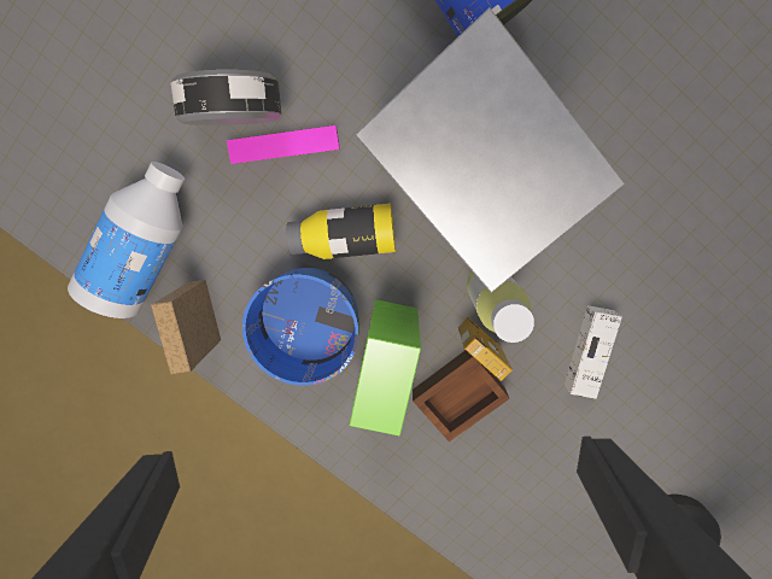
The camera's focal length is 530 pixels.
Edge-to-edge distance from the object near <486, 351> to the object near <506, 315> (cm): 1.7
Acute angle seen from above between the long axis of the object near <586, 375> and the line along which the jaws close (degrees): 78
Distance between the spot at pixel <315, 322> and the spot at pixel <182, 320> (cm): 12.5
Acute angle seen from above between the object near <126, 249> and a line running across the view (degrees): 58
